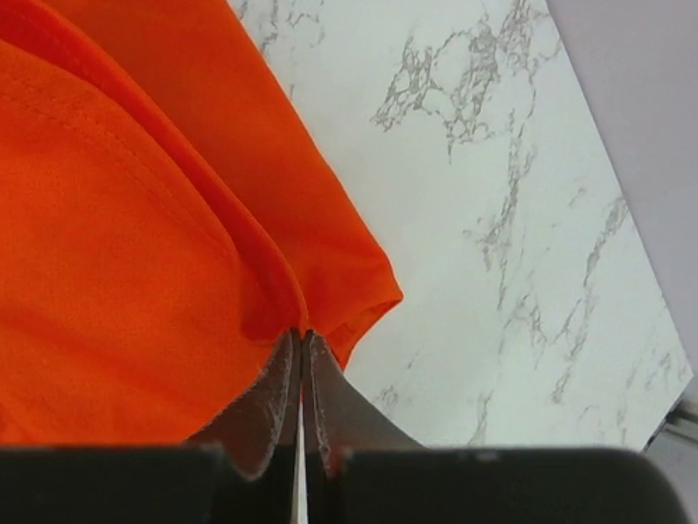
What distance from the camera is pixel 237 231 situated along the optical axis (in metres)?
0.203

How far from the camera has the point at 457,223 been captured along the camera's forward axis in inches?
12.45

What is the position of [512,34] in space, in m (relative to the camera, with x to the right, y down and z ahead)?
(0.092, -0.128, 0.316)

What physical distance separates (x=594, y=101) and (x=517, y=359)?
0.171 m

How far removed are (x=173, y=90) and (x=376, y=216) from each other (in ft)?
0.390

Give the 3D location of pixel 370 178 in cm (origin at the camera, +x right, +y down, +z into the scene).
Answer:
(1.1, -4.2, 28.0)

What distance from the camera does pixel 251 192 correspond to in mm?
234

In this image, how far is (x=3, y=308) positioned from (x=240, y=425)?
143mm

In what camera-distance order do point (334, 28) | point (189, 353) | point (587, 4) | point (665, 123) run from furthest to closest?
point (665, 123), point (587, 4), point (334, 28), point (189, 353)

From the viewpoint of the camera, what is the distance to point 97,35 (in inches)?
7.86

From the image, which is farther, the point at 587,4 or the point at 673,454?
the point at 673,454

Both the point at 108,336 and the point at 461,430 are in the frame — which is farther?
the point at 461,430

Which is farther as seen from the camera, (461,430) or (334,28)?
(461,430)

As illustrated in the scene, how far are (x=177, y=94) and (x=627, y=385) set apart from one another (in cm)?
39.4

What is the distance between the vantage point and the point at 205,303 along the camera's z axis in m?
0.208

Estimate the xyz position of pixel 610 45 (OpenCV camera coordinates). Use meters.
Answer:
(0.148, -0.123, 0.322)

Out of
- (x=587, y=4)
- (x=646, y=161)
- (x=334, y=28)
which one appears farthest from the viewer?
(x=646, y=161)

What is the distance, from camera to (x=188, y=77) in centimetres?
21.7

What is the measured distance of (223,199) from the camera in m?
0.198

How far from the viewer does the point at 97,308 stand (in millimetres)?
194

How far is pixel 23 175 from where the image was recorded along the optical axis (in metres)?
0.180

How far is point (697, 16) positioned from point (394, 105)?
0.498 ft

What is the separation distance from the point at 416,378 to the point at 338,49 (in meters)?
0.183
